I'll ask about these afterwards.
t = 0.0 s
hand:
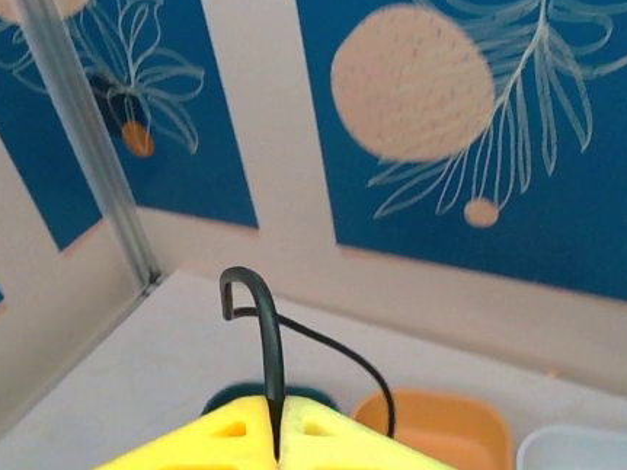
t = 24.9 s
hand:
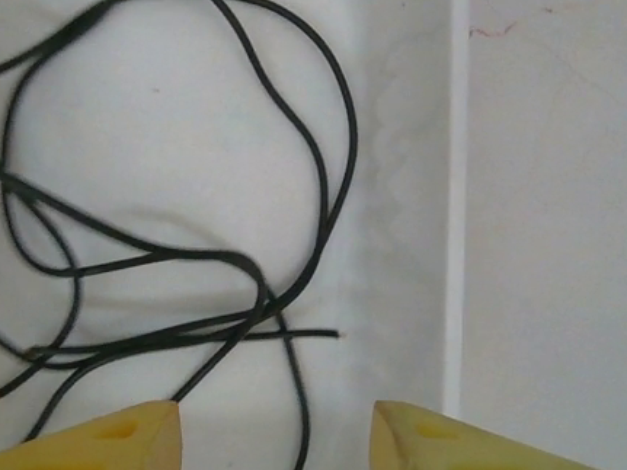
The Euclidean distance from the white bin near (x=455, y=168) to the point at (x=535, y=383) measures 133 millimeters.
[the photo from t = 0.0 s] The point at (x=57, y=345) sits 892 millimeters from the camera.
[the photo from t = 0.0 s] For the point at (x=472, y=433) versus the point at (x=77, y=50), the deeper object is the point at (x=77, y=50).
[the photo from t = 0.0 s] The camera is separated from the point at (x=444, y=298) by 743 millimeters.
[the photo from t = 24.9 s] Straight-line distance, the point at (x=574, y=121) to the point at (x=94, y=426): 237 millimeters.
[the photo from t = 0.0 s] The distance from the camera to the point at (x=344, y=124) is 654 millimeters.
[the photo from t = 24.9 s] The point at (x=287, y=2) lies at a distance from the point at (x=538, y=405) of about 199 millimeters.
